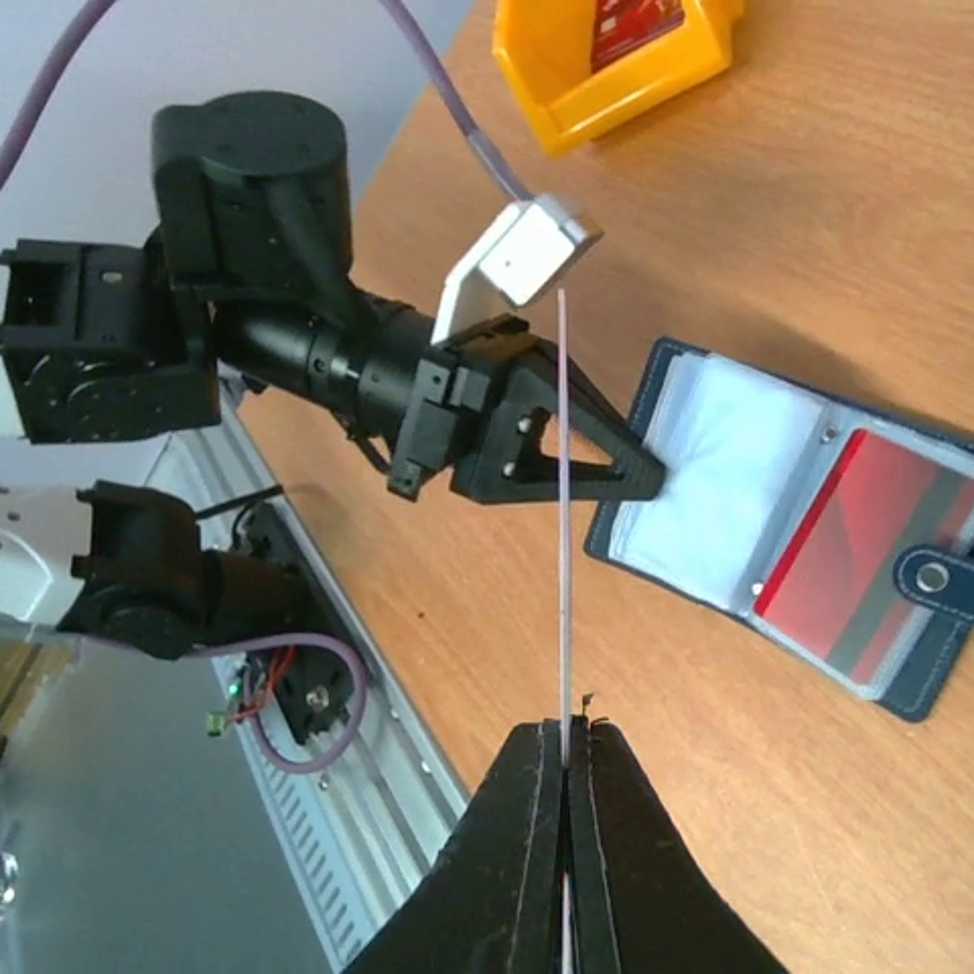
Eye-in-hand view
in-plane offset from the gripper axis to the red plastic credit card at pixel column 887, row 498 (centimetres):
right: 12.2, down: 6.6
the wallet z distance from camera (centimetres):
30.9
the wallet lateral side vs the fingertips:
right
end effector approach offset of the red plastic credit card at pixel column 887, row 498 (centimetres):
20.0
